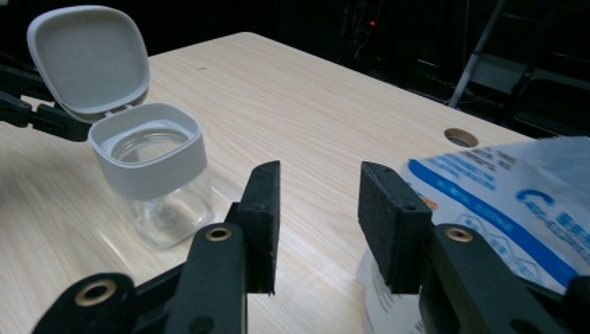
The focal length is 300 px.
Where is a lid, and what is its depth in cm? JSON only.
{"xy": [86, 48], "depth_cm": 22.7}
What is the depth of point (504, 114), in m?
1.00
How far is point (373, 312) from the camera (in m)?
0.21
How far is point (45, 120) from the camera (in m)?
0.25
